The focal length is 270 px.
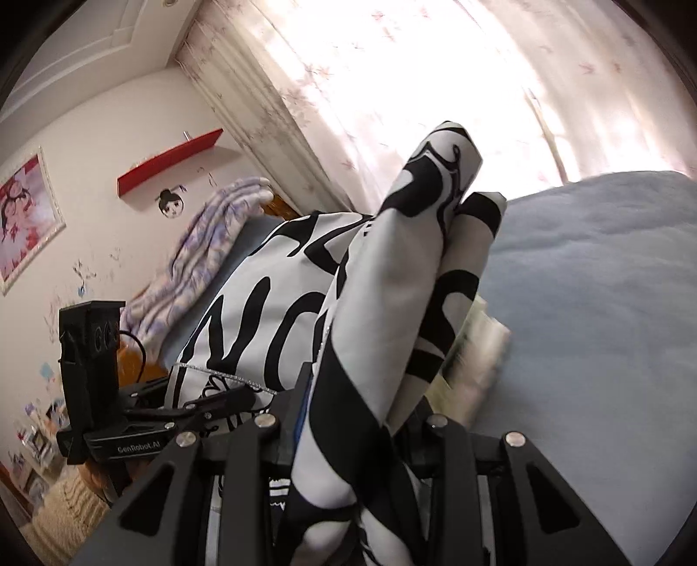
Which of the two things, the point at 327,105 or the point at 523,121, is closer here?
the point at 523,121

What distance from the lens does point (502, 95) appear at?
630 mm

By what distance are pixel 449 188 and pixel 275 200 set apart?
1.542 meters

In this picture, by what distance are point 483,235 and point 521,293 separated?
0.523 m

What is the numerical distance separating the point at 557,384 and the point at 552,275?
0.898 ft

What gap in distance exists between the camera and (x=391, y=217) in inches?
2.76

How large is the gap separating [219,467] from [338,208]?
139.7 centimetres

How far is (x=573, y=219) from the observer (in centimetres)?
53.5

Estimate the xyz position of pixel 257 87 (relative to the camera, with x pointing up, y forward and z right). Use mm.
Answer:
(1144, 1043, -499)

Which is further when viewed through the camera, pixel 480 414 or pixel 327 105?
pixel 327 105

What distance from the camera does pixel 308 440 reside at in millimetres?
63

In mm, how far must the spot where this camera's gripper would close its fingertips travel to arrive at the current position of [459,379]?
304

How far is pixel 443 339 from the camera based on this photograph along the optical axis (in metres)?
0.078

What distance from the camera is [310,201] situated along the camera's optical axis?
1.419 m

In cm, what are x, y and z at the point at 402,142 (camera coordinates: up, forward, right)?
(67.0, 98.3, 22.4)

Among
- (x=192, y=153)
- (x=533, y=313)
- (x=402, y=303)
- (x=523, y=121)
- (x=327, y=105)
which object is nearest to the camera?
(x=402, y=303)

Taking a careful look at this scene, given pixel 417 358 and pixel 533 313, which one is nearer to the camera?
pixel 417 358

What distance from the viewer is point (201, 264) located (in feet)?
2.191

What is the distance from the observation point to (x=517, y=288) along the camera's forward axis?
1.667ft

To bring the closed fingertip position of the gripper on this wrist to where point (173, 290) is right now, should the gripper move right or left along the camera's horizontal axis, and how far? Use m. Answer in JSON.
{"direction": "left", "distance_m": 0.493}

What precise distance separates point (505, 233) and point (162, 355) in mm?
1062

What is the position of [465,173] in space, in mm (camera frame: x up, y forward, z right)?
(41, 75, 38)

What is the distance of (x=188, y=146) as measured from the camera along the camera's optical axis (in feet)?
3.704

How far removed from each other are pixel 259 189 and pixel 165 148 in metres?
0.981

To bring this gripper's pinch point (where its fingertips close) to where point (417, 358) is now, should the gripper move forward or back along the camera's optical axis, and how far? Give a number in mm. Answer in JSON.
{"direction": "back", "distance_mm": 52}

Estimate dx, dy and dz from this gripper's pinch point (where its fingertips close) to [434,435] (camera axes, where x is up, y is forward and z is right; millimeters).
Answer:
(-6, -56, 25)

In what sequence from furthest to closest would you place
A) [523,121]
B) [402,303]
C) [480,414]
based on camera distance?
[523,121] → [480,414] → [402,303]
